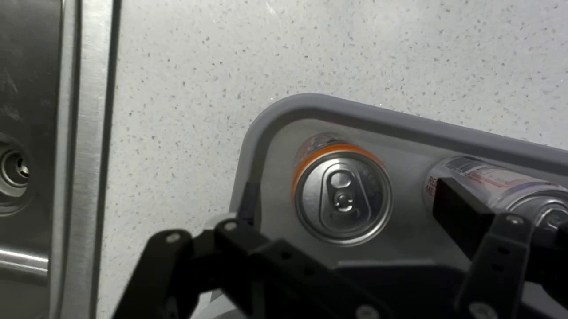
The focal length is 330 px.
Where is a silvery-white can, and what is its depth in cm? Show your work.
Location: (342, 192)
Opposite edges: (315, 235), (363, 149)
Span in pixels = √((363 − 315)² + (235 − 149)²) = 98 px
Real span ≈ 6.2 cm
Distance from the camera = focal length × real span / span in pixels = 330 × 6.2 / 98 = 20.9 cm
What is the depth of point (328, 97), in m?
0.26
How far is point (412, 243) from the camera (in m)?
0.28
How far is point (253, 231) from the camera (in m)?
0.11
